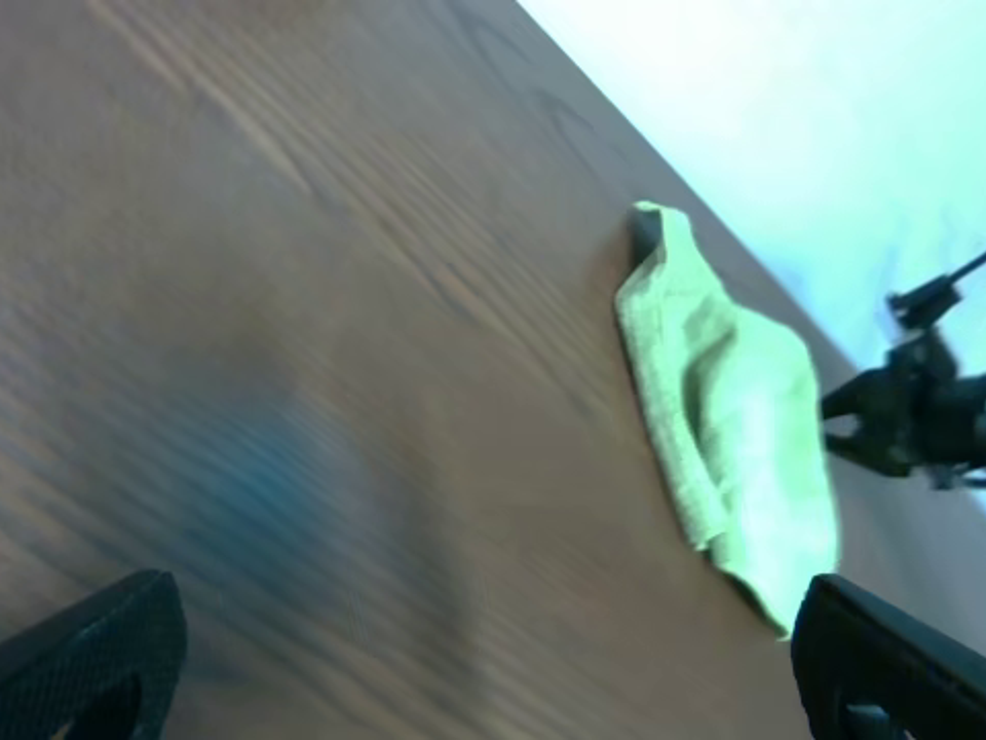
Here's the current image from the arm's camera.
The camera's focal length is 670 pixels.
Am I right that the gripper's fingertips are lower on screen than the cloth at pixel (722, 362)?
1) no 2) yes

2) yes

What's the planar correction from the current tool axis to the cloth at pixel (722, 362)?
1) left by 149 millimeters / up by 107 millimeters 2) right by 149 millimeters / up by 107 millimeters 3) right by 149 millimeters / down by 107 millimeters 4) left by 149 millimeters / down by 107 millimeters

3) right by 149 millimeters / down by 107 millimeters

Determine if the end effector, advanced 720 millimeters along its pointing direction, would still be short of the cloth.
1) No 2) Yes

1) No

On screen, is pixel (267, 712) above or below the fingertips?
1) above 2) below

2) below

